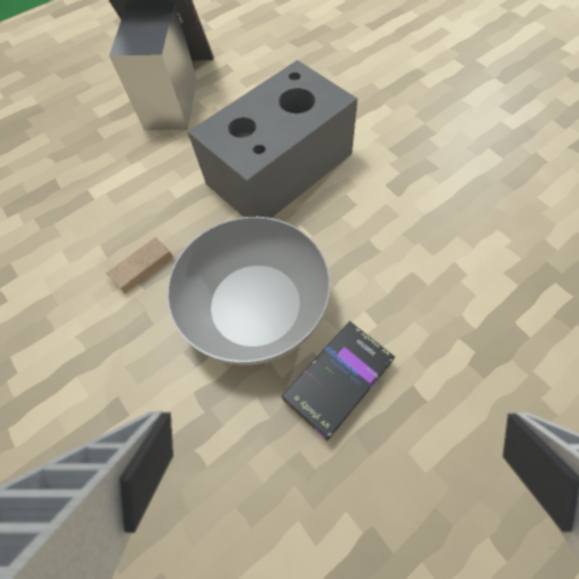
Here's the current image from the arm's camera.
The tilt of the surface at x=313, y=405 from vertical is 90 deg.
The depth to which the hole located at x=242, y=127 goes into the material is 17 millimetres.
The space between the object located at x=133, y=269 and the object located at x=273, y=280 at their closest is 36 millimetres.
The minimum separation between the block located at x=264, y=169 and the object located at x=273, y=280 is 16 millimetres.
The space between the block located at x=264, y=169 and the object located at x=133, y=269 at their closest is 76 millimetres.
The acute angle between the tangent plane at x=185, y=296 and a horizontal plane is 58 deg.
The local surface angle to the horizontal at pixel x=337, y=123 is 89 deg.
